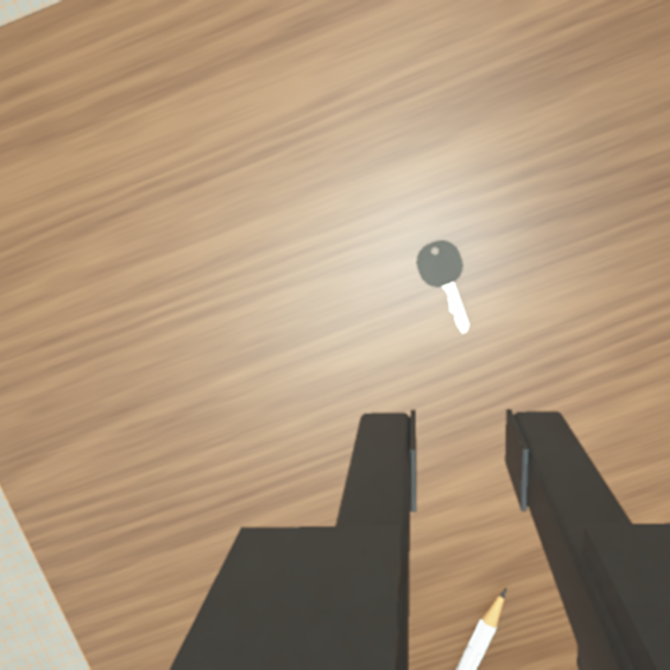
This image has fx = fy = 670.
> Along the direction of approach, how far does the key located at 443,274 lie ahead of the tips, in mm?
221 millimeters
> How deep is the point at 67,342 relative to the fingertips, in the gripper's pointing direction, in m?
0.226 meters
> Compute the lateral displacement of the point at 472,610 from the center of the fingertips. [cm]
right 2.4 centimeters
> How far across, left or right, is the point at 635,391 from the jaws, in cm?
right 11.5 centimeters
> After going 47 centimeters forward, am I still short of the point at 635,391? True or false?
false
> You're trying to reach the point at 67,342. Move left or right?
left
